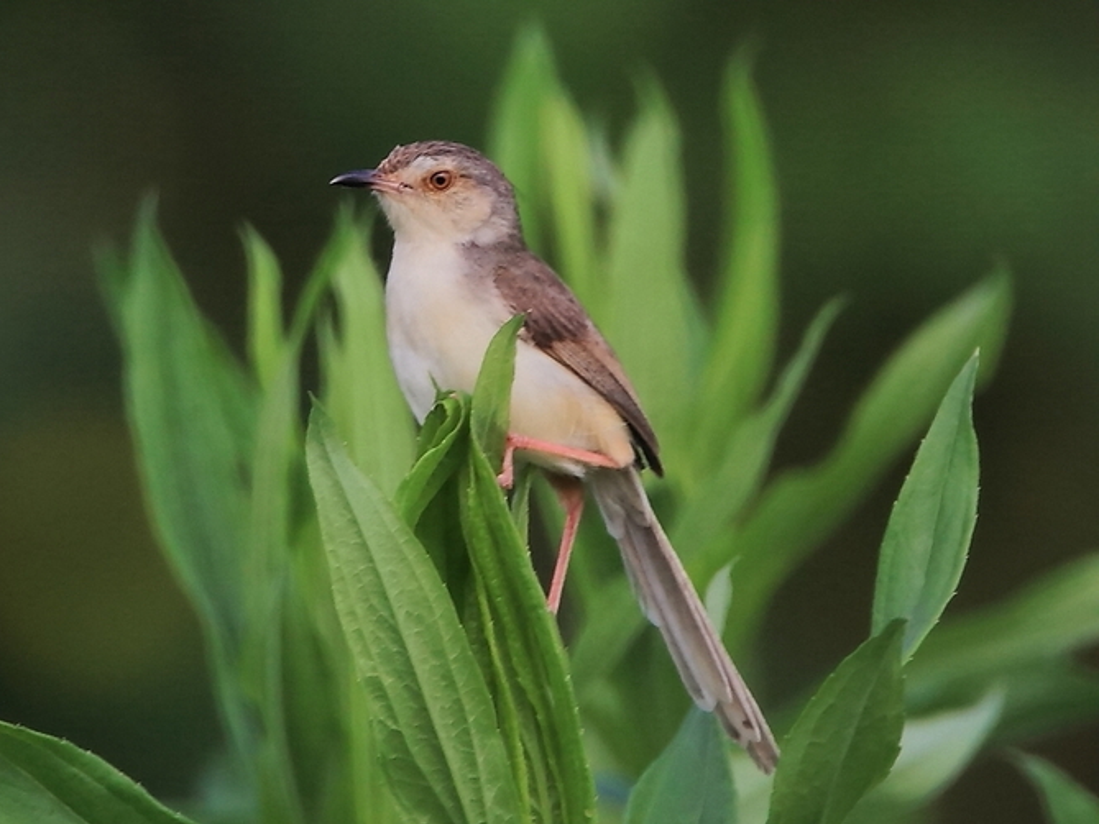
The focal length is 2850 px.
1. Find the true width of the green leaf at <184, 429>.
Around 0.018 m
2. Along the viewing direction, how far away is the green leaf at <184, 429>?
Around 0.421 m
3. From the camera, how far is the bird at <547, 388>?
Around 0.443 m
